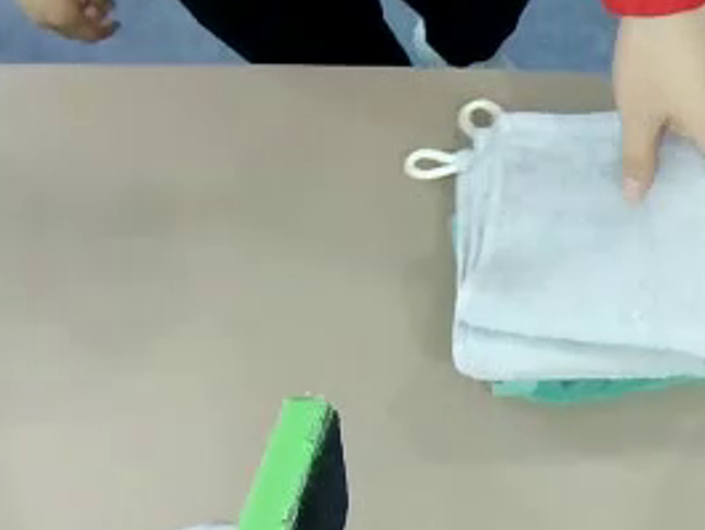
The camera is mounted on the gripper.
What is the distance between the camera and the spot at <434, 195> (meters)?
0.667
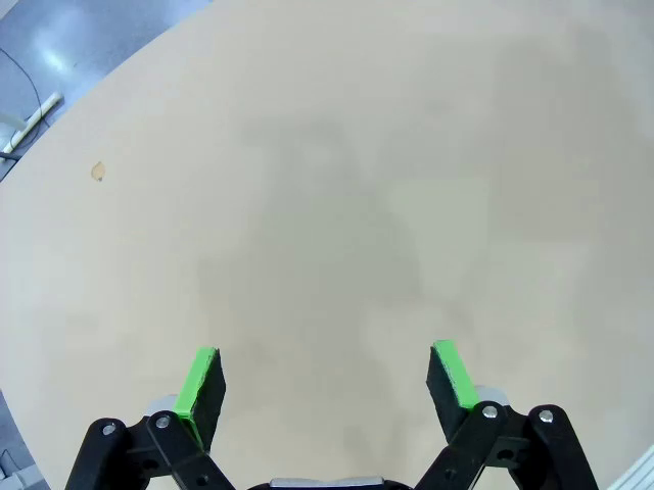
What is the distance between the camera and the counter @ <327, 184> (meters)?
0.269
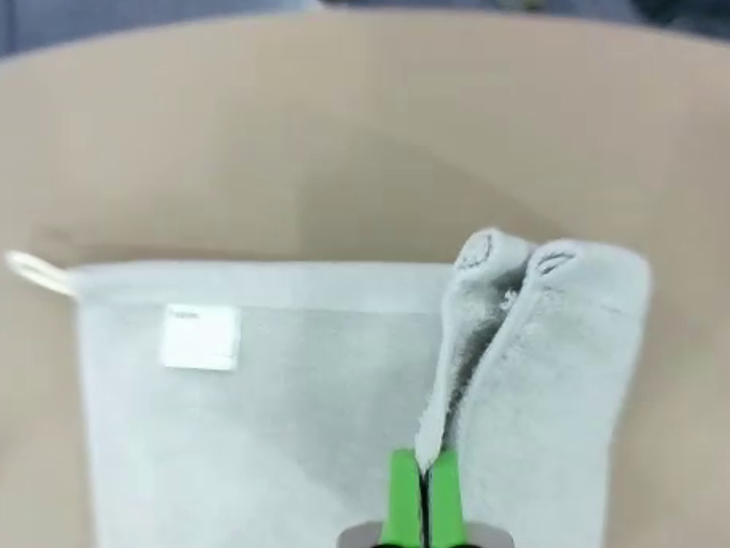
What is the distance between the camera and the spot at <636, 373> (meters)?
0.237
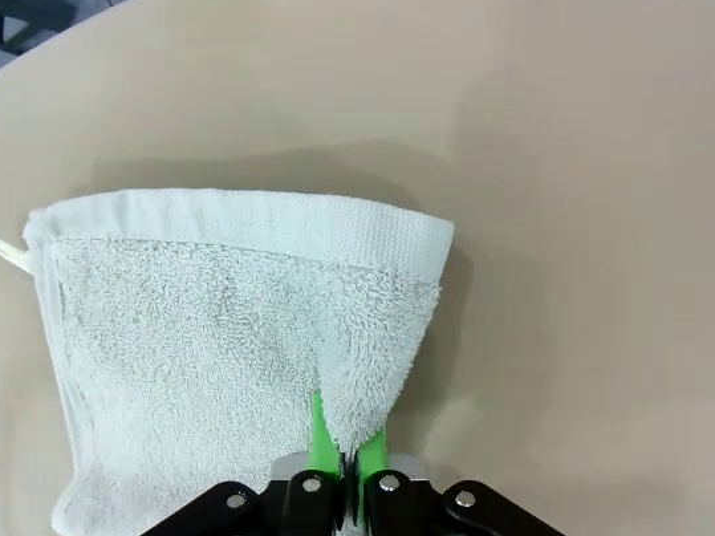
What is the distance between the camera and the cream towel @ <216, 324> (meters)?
0.149
